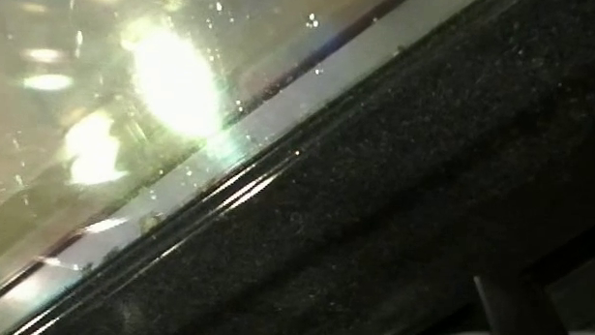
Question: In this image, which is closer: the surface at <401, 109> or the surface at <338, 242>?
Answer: surface at <401, 109>

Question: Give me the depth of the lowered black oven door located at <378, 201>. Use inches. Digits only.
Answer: 12.3

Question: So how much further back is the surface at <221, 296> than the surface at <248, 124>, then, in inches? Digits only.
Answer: 1.7

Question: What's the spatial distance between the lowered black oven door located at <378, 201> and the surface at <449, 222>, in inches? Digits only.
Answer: 1.9

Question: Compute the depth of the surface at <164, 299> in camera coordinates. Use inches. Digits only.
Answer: 12.6

